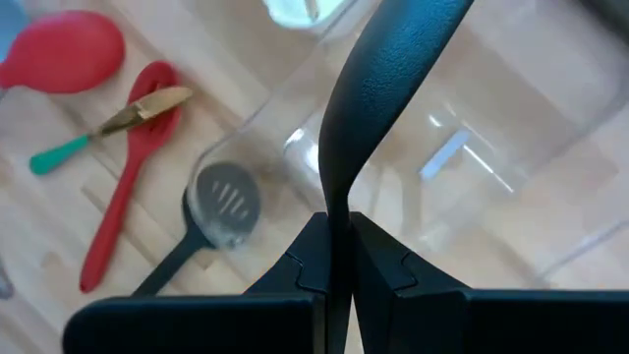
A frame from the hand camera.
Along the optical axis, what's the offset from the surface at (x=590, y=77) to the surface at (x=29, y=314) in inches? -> It's 7.1 inches farther away.
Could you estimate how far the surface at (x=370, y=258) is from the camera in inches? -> 2.9 inches from the camera.
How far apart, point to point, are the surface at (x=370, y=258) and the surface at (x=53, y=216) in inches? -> It comes to 16.1 inches.
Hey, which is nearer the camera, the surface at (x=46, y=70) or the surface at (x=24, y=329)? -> Closer: the surface at (x=46, y=70)
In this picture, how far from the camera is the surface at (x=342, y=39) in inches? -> About 9.6 inches from the camera.
